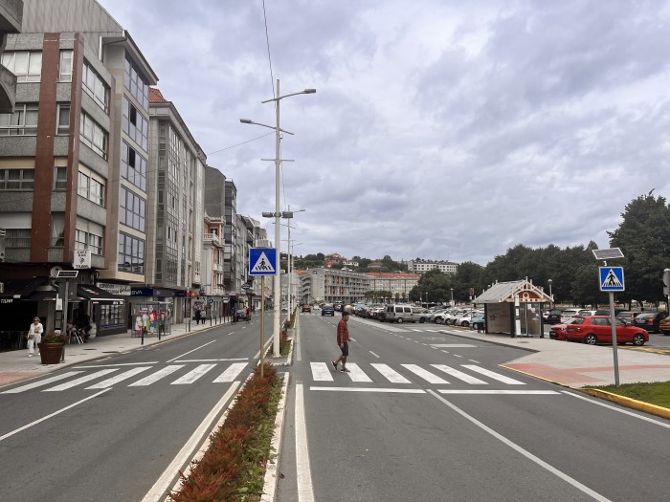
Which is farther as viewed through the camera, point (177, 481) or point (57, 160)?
point (57, 160)

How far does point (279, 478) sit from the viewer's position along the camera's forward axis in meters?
5.88

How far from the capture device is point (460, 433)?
7992 mm

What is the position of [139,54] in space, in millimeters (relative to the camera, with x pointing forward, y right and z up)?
(36125, -13671, 13771)

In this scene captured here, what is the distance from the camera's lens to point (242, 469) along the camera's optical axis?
17.4ft

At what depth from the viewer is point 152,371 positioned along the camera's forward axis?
1587 centimetres

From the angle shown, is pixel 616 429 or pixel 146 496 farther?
pixel 616 429

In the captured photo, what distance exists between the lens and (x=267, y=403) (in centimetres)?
875

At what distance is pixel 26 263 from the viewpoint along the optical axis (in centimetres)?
2658

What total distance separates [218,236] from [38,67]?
147 feet

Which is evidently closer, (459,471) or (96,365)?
(459,471)

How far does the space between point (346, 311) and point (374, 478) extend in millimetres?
8620

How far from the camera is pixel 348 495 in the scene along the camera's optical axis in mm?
5359

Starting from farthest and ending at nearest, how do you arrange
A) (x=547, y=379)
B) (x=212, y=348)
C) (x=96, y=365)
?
(x=212, y=348), (x=96, y=365), (x=547, y=379)

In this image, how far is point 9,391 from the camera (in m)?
12.9

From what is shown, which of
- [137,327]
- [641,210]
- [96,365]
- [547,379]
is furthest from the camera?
[641,210]

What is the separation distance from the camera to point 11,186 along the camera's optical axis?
1069 inches

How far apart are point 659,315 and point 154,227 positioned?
39.3 metres

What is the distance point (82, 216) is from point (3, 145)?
520 centimetres

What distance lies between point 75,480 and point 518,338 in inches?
1052

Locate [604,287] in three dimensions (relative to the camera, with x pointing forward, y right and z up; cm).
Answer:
(1250, 651, -88)

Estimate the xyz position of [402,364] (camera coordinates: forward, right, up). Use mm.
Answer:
(17188, 2242, -3785)

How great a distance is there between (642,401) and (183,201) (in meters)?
48.1
